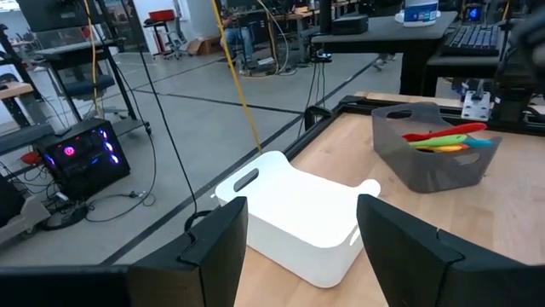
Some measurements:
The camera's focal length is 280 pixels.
> 0.16 m forward along the gripper axis — would that still leave it short of the grey bin near [434, 158]? (yes/no)
Yes
> What lateral correction lines the TCP up with the grey bin near [434, 158] (m)? Roughly is fine.
Roughly 0.22 m right for the grey bin near [434, 158].
